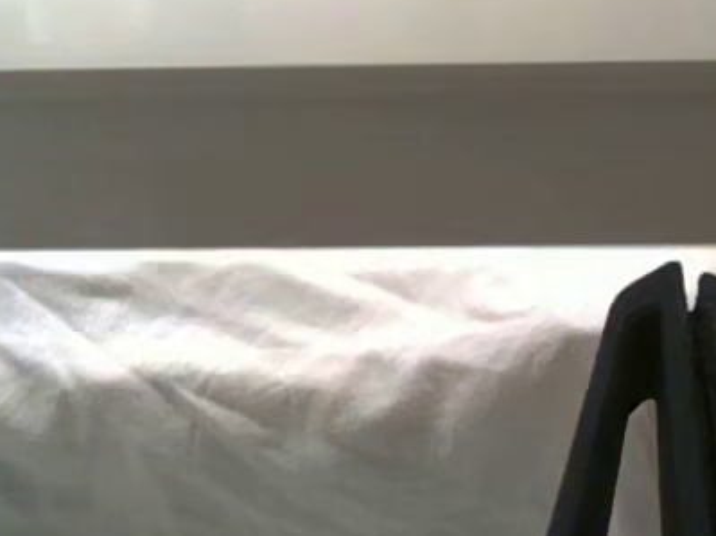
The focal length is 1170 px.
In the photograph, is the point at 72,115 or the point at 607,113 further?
the point at 72,115

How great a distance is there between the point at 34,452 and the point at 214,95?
45.2 centimetres

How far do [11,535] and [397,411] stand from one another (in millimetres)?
319

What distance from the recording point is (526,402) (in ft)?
2.540

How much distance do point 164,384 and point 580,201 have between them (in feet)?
1.375

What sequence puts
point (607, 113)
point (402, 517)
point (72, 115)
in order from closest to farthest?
point (607, 113)
point (72, 115)
point (402, 517)

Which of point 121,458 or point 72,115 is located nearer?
point 72,115

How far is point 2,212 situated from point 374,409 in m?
0.303

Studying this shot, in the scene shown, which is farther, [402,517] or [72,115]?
[402,517]

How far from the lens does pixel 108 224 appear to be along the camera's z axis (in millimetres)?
591

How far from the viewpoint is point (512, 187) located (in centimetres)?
53.2

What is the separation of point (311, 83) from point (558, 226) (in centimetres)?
12.9

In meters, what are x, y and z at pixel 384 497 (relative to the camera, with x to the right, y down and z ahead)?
(0.021, 0.162, 0.824)

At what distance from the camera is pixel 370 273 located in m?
0.869

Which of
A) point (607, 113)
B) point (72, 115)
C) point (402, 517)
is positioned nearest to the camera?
point (607, 113)

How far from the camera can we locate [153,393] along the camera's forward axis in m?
0.860

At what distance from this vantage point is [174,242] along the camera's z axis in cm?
59.5

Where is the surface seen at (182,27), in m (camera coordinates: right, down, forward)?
(-0.074, -0.105, 0.552)

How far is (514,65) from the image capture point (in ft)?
1.607

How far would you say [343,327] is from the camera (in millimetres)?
846

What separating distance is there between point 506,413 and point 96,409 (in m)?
0.295

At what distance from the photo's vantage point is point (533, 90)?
0.496 metres

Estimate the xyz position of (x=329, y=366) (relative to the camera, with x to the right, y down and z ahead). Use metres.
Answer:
(-0.017, 0.069, 0.830)
